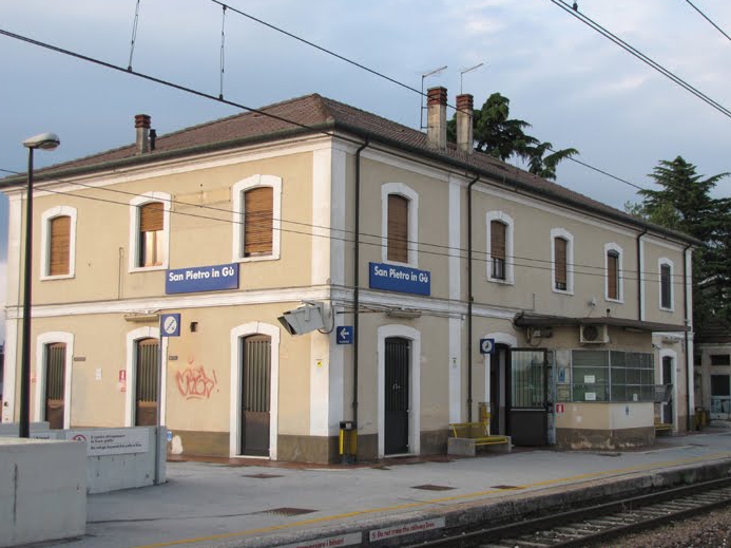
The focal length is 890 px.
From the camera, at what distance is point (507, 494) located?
13.6 meters

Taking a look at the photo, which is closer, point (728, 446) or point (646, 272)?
point (728, 446)

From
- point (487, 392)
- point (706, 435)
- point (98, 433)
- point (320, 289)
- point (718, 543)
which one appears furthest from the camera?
point (706, 435)

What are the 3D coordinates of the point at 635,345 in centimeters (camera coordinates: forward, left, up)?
(2429, -740, -196)

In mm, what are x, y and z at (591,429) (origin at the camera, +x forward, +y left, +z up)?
(22532, -5740, -3943)

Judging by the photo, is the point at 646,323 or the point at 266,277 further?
the point at 646,323

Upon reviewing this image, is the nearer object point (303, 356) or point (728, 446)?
point (303, 356)

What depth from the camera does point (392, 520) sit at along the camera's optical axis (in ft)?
35.8

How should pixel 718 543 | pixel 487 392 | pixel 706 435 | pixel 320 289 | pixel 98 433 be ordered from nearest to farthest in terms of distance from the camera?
pixel 718 543
pixel 98 433
pixel 320 289
pixel 487 392
pixel 706 435

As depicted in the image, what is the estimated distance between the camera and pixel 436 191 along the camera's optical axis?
21508 millimetres

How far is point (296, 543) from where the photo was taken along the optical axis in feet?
31.5

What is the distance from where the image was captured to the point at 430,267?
21.2m

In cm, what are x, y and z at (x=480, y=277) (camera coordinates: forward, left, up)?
(2269, -293, -8)

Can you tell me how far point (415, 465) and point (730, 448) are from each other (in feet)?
35.3

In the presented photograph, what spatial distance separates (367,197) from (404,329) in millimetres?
3092

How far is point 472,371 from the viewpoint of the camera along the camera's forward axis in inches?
869

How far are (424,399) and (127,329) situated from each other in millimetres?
7564

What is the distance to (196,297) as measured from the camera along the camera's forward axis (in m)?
20.8

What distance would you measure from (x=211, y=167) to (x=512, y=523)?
11678 millimetres

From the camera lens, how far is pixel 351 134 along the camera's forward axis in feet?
62.5

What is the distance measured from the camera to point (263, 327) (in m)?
19.5

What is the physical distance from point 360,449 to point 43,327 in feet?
33.6

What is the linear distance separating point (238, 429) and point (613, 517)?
9.17 metres
